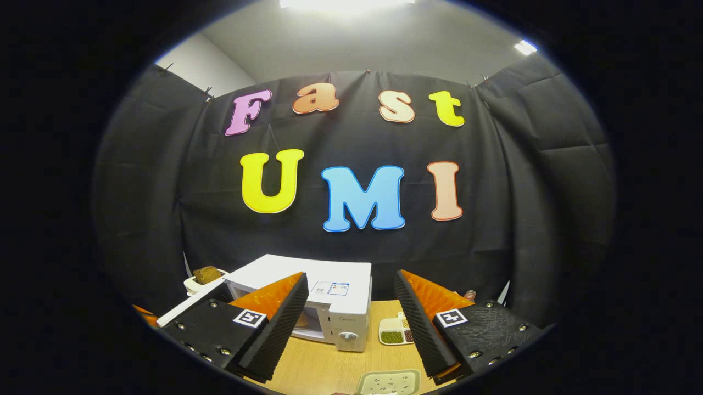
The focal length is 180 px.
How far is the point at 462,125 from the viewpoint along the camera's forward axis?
2.218ft

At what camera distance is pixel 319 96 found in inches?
27.11

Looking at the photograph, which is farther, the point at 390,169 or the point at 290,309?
the point at 390,169

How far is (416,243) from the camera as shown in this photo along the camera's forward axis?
2.171ft

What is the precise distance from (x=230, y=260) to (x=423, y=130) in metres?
1.156

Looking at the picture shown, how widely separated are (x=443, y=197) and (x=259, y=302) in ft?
2.420

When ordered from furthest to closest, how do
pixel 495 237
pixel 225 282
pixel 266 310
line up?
1. pixel 495 237
2. pixel 225 282
3. pixel 266 310

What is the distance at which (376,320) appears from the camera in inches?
18.47

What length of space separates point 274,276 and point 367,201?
1.465 feet

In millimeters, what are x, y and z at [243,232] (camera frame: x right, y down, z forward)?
(-492, 159, 668)

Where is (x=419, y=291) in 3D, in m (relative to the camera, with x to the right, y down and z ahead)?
(0.047, 0.071, 0.100)

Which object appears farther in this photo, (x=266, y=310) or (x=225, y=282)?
(x=225, y=282)

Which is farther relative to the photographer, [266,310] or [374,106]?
[374,106]

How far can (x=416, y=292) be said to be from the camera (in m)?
0.099

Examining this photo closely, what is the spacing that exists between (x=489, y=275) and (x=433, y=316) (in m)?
0.916

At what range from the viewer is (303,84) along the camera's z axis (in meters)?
0.696

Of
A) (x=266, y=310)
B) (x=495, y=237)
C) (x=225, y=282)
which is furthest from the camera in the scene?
(x=495, y=237)

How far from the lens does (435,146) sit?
676mm

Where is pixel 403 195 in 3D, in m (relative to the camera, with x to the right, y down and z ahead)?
(0.205, -0.028, 0.671)

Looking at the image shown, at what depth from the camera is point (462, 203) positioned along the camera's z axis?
2.164 ft

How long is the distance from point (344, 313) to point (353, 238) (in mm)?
404

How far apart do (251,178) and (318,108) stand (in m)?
0.464

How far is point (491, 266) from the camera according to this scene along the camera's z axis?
599 millimetres
